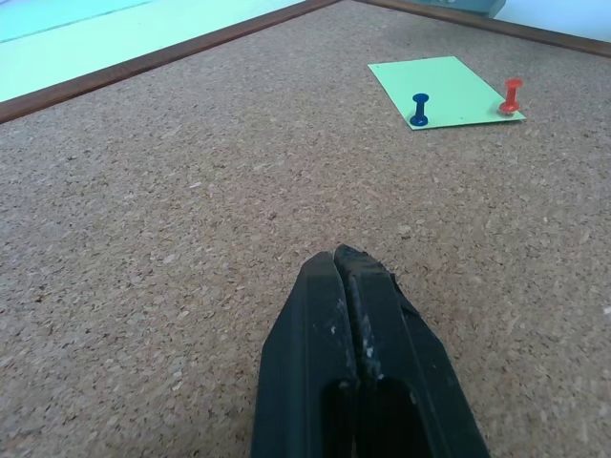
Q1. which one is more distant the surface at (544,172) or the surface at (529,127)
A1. the surface at (529,127)

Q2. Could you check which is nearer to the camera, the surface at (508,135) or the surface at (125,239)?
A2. the surface at (125,239)

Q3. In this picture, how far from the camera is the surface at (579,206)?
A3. about 127 millimeters

